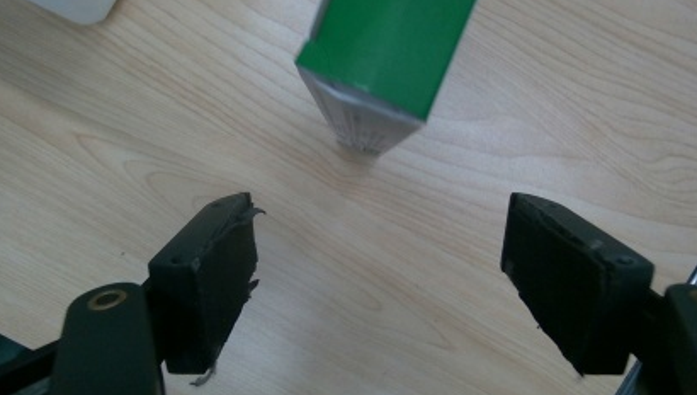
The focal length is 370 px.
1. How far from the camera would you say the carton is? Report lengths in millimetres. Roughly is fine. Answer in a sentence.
The carton sits 65mm from the camera.
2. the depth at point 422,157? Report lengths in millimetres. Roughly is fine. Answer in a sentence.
The distance from the camera to point 422,157 comes out to 209mm.
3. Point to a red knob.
I can't answer that: there isn't a red knob in the photo.
